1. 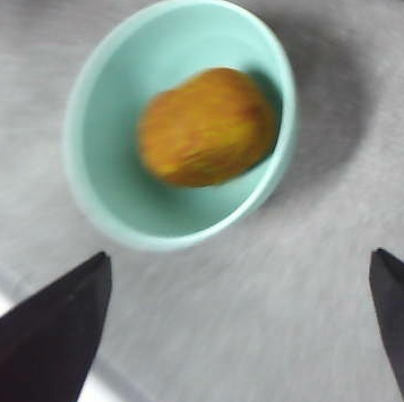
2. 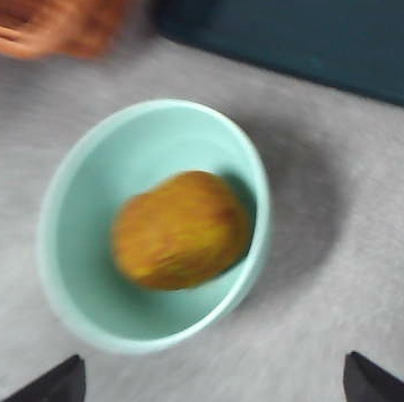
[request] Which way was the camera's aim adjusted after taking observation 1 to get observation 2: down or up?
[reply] up
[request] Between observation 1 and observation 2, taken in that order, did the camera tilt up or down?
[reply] up
